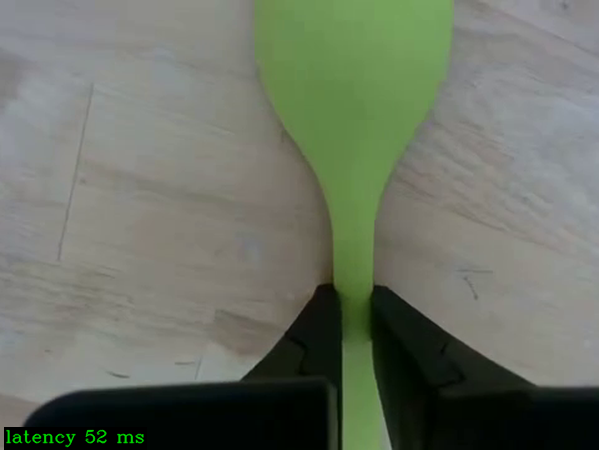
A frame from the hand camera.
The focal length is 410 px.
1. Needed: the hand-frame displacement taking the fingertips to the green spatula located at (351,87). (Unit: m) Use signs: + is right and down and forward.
[0.00, -0.05, 0.00]
